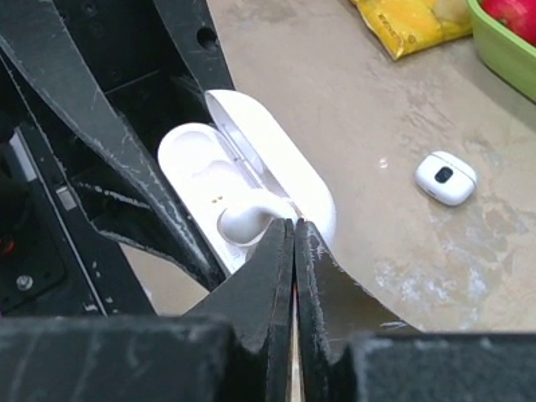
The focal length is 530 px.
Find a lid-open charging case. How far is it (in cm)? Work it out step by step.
Position in the image: (243, 153)
Endpoints: (192, 216), (297, 149)
Apparent size = sqrt((297 - 192)^2 + (216 - 149)^2) = 125 px
Physical size: about 3.8 cm
Depth = focal length * physical size / apparent size = 530 * 3.8 / 125 = 16.1 cm
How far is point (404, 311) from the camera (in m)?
0.441
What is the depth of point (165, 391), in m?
0.031
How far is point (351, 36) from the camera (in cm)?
63.3
